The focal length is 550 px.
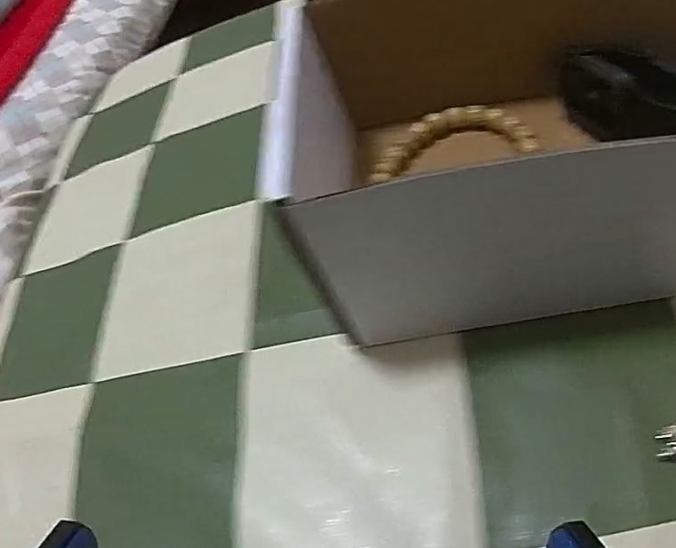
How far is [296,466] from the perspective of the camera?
0.543 feet

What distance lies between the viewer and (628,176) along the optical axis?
0.120 metres

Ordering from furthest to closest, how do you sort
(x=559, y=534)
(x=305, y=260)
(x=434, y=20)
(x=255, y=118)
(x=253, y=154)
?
(x=255, y=118)
(x=253, y=154)
(x=434, y=20)
(x=305, y=260)
(x=559, y=534)

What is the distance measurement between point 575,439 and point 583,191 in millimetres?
72

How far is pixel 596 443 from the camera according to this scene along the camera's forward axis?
0.141m

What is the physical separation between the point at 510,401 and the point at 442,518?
0.041 metres

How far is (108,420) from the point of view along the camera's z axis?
200mm

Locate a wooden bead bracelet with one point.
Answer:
(440, 129)

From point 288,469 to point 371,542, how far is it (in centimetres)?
3.7

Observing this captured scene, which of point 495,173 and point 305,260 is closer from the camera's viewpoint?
point 495,173

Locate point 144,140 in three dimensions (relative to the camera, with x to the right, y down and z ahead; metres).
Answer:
(-0.120, -0.088, 0.323)

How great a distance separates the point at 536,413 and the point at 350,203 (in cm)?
8.4

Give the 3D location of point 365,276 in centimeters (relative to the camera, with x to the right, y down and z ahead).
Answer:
(0.8, 0.1, 15.4)

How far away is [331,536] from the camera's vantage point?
0.486 feet

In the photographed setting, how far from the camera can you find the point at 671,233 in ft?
0.444

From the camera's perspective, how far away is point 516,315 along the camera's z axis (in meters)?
0.169

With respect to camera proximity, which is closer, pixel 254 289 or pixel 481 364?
pixel 481 364

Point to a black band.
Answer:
(643, 96)

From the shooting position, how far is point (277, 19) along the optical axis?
14.60 inches
